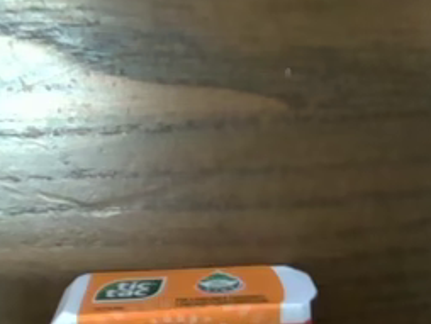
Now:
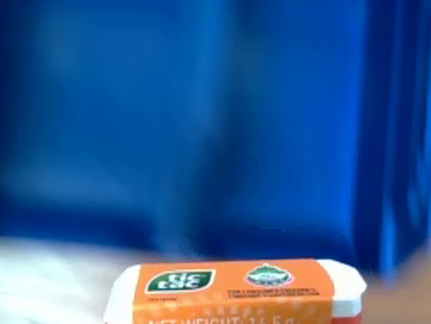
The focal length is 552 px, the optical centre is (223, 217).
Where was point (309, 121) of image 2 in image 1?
out of view
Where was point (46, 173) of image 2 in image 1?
out of view
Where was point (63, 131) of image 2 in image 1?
out of view
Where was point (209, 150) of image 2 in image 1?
out of view
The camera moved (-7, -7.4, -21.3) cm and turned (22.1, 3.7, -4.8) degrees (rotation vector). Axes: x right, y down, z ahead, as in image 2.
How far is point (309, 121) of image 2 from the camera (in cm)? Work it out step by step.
Match in image 1: out of view, so can't triangulate
Depth: about 30.1 cm
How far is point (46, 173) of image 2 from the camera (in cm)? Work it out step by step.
Match in image 1: out of view, so can't triangulate
Depth: about 27.7 cm
